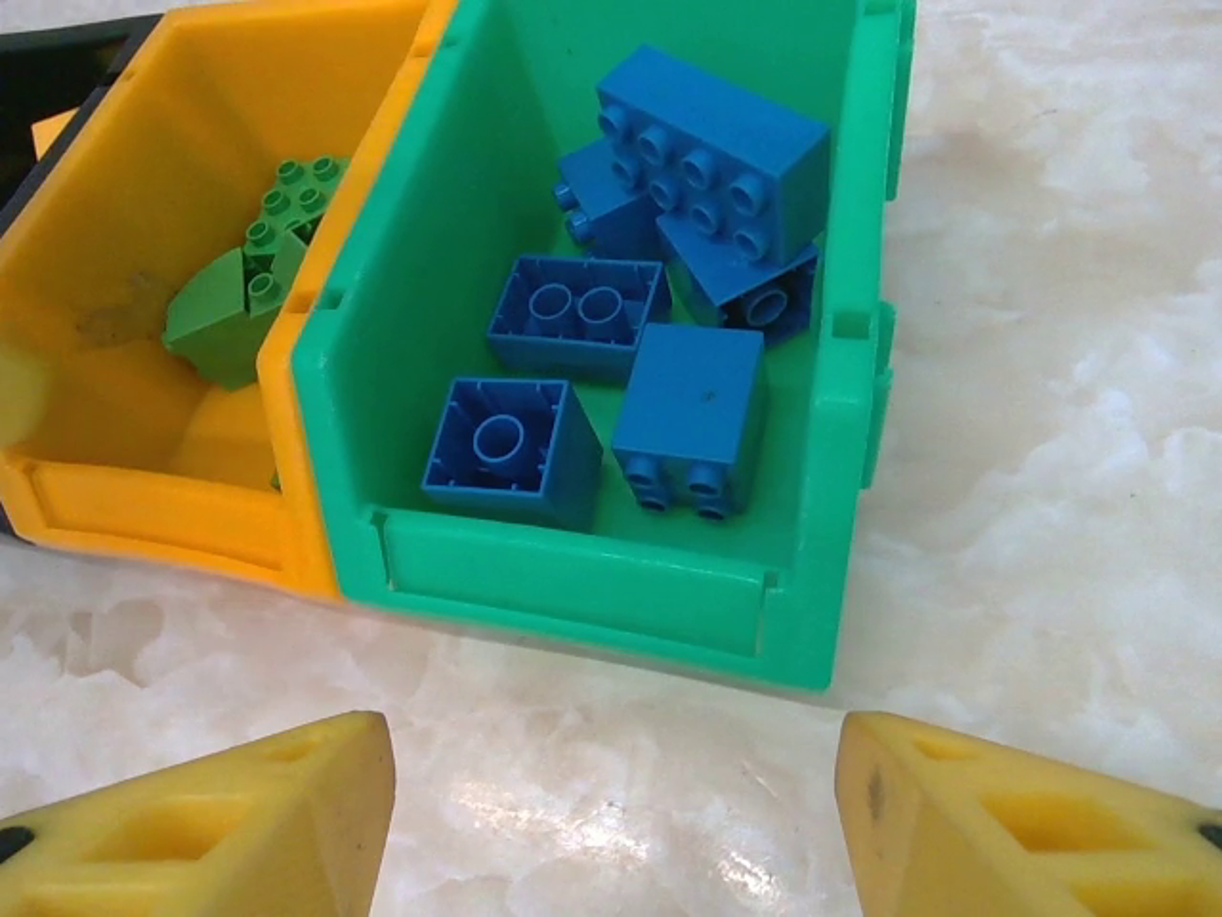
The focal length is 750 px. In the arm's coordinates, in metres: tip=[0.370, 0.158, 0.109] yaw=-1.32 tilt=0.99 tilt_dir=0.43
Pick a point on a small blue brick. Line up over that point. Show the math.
Small blue brick: pixel (569, 316)
Where the gripper would land: (725, 813)
Error right in the picture ≈ -0.031 m
Error up in the picture ≈ 0.133 m
Picture right, in the arm's axes = (cos(yaw), sin(yaw)) = (cos(-1.32), sin(-1.32)) = (0.248, -0.969)
Picture up, in the arm's axes = (-sin(yaw), cos(yaw)) = (0.969, 0.248)
Move = error right * picture right + error up * picture up = -0.031 * (0.248, -0.969) + 0.133 * (0.969, 0.248) = (0.121, 0.063) m
New position = tip + move = (0.370, 0.158) + (0.121, 0.063) = (0.491, 0.221) m
Length of the move = sqrt(0.121^2 + 0.063^2) = 0.136 m
Lined up before moving (within 0.02 m)? 0.136 >= 0.02, so no
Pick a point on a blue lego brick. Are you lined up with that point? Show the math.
Blue lego brick: pixel (516, 457)
Where the gripper would land: (725, 813)
Error right in the picture ≈ -0.037 m
Error up in the picture ≈ 0.076 m
Picture right, in the arm's axes = (cos(yaw), sin(yaw)) = (cos(-1.32), sin(-1.32)) = (0.248, -0.969)
Picture up, in the arm's axes = (-sin(yaw), cos(yaw)) = (0.969, 0.248)
Move = error right * picture right + error up * picture up = -0.037 * (0.248, -0.969) + 0.076 * (0.969, 0.248) = (0.064, 0.055) m
New position = tip + move = (0.370, 0.158) + (0.064, 0.055) = (0.434, 0.213) m
Length of the move = sqrt(0.064^2 + 0.055^2) = 0.084 m
Lined up (within 0.02 m)? 0.084 >= 0.02, so no
